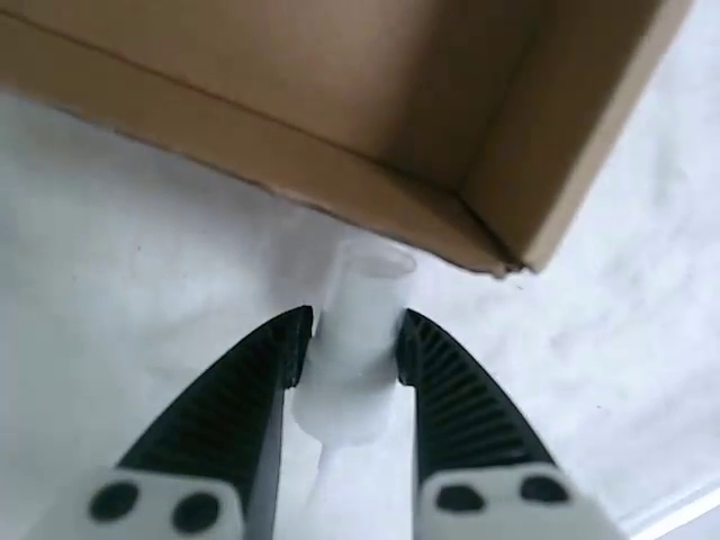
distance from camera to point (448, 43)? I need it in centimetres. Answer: Somewhere near 13.1 cm.
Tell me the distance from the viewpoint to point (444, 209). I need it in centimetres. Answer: The camera is 11.6 cm from point (444, 209).
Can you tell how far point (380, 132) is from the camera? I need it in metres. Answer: Point (380, 132) sits about 0.138 m away.
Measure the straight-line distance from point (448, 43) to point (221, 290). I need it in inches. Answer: That's roughly 3.7 in.
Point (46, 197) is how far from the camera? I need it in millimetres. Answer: 151 mm, roughly.
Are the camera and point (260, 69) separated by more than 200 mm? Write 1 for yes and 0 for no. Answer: 0
